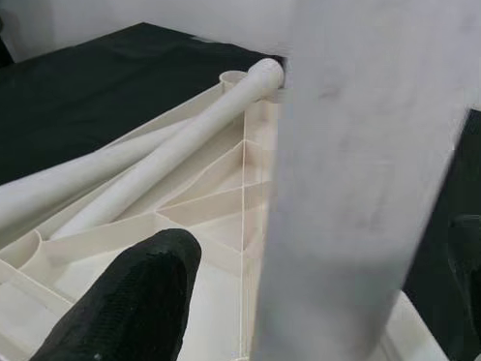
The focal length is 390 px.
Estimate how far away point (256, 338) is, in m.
0.077
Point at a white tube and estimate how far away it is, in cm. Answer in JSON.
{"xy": [266, 75], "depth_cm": 54.7}
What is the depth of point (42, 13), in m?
0.886
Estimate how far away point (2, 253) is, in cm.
29.2
